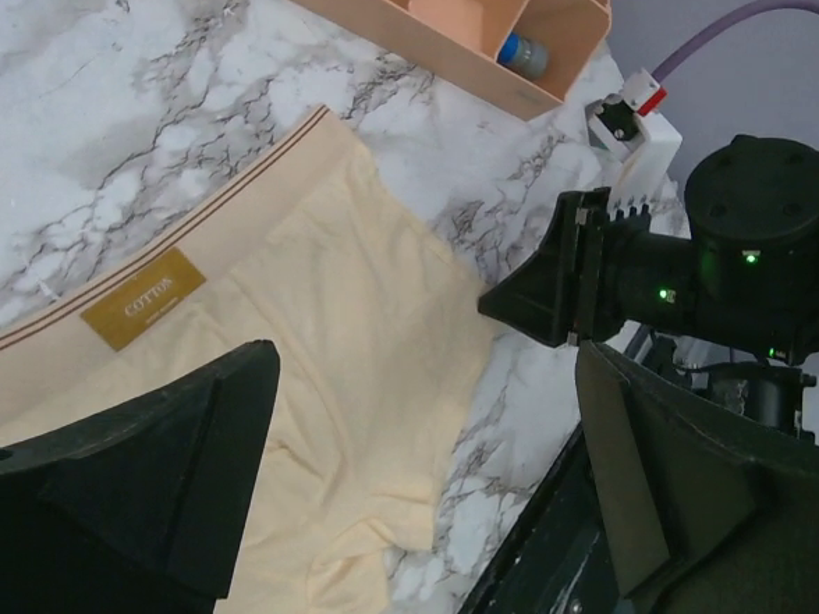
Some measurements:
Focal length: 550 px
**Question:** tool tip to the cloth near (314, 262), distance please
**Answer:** Looks like 20.7 centimetres.

